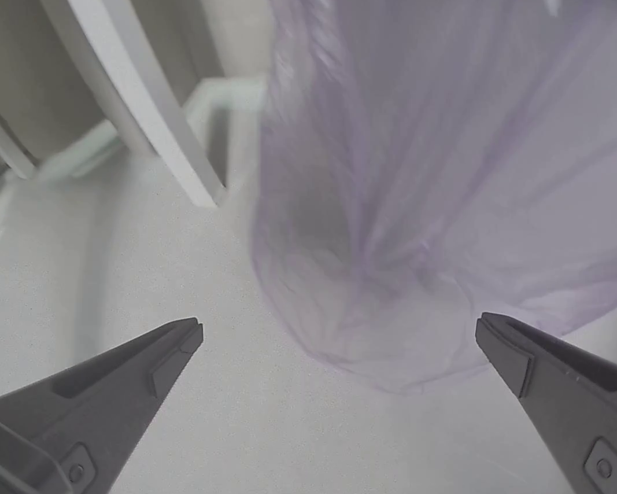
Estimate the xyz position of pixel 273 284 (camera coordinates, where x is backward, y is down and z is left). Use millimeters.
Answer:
(-250, 31, 29)

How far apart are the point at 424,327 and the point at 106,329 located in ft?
0.880

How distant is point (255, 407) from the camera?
21.1 centimetres

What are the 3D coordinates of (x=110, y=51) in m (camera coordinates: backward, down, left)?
(-0.141, -0.113, 0.128)

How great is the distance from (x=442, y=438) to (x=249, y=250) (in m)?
0.209

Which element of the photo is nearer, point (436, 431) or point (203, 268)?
point (436, 431)

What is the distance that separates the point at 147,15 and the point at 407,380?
42.4 cm

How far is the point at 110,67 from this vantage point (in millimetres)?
153

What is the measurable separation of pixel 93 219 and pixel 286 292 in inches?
9.91

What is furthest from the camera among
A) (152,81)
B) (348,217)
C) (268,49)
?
(268,49)

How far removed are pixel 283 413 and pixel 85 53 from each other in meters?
0.338

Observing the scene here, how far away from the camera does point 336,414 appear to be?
0.203m

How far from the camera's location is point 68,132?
339mm

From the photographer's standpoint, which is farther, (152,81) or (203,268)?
(203,268)

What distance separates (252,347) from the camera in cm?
23.1

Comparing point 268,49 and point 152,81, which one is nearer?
point 152,81

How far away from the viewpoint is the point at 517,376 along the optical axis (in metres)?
0.070

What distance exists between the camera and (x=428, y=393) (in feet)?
0.655

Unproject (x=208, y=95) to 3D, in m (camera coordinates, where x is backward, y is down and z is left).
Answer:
(-0.386, -0.212, 0.149)

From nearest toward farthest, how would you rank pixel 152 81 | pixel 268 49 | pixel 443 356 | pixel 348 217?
pixel 152 81 → pixel 443 356 → pixel 348 217 → pixel 268 49

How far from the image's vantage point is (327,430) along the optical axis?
0.199m

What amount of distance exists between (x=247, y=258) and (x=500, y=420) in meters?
0.234

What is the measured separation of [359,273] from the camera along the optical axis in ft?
0.798
